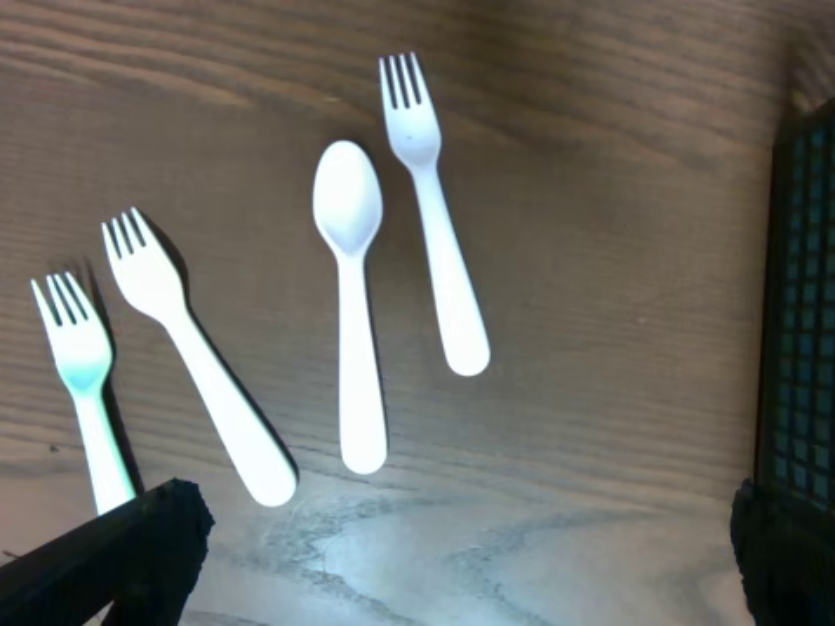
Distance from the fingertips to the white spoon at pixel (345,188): 210mm.
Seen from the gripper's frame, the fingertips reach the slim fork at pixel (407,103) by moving 28mm left, 43mm up and 228mm forward.
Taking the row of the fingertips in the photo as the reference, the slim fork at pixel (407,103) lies above it.
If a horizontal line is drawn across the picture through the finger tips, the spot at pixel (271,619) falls below it.
